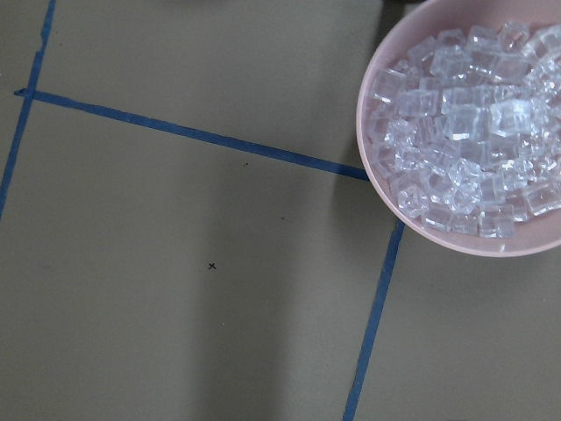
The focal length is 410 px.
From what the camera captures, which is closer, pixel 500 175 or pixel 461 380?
pixel 500 175

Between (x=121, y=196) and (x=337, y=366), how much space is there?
0.894ft

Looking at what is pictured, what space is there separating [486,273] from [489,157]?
12.0cm

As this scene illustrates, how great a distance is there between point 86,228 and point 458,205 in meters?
0.35

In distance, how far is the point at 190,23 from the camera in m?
0.41

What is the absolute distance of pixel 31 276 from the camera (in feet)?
1.38

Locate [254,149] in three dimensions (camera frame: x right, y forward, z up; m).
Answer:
(-0.027, 0.402, 0.059)

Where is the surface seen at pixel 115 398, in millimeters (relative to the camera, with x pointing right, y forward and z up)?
(-169, 411, -192)

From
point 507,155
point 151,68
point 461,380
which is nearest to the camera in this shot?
point 507,155

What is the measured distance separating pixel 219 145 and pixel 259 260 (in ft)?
0.40

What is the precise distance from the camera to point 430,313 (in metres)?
0.39

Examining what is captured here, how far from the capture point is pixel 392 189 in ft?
1.10

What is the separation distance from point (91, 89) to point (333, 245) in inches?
11.55

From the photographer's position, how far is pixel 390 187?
33.7cm

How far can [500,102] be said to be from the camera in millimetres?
322

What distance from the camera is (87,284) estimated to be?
41.4 centimetres

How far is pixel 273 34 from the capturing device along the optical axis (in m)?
0.40

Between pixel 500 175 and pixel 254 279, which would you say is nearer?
pixel 500 175

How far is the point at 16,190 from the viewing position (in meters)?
0.42

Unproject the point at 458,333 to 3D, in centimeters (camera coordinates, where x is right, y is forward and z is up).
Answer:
(16.8, 38.4, -11.8)

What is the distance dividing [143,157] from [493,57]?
329 millimetres

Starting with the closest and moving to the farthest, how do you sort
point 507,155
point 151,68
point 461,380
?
1. point 507,155
2. point 461,380
3. point 151,68

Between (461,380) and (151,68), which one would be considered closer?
(461,380)
